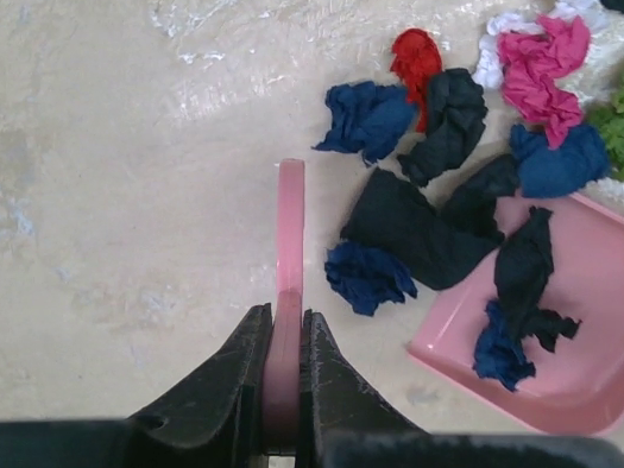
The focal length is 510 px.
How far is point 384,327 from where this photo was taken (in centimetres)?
34.4

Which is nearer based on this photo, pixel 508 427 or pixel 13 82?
pixel 13 82

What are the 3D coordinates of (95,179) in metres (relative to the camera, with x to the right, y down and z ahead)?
(-0.146, -0.037, 0.345)

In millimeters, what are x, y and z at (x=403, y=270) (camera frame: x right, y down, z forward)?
(55, 22, 310)

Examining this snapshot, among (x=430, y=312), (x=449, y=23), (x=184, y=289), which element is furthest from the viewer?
(x=184, y=289)

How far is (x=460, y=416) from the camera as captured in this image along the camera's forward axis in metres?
0.357

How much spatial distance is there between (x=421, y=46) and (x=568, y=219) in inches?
5.29

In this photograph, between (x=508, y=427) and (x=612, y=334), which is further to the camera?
(x=508, y=427)

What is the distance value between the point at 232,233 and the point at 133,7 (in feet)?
0.492

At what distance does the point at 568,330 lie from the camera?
0.309 meters

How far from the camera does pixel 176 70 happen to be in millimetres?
312

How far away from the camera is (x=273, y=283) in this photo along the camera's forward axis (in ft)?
1.142

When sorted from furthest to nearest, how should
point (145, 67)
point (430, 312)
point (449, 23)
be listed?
point (430, 312), point (145, 67), point (449, 23)

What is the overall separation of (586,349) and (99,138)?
345 millimetres

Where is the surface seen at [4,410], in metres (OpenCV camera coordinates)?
(-0.259, 0.148, 0.427)

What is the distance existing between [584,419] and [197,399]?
0.332 m

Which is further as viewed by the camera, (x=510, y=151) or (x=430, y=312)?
(x=430, y=312)

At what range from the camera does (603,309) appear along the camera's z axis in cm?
31.6

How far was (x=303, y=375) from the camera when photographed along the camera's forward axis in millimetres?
95

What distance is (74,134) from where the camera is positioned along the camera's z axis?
337 millimetres

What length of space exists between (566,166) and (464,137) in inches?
2.23

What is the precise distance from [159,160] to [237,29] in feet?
0.319

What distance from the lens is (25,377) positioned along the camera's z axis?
1.349ft
